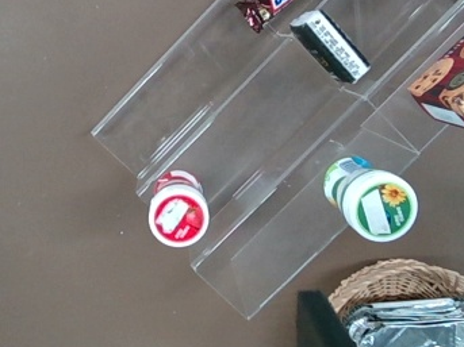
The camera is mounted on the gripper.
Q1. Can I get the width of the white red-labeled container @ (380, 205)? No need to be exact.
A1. Somewhere near 0.05 metres.

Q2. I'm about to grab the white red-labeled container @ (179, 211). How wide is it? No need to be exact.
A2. I'd estimate 0.05 metres.

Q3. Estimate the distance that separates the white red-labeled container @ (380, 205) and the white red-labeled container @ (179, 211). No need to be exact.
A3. Approximately 0.15 metres.

